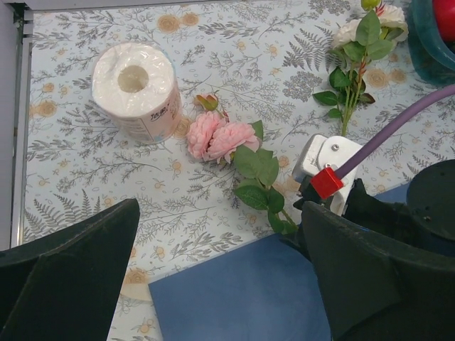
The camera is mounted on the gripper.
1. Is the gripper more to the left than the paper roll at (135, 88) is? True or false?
False.
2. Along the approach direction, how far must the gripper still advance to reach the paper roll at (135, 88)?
0.230 m.
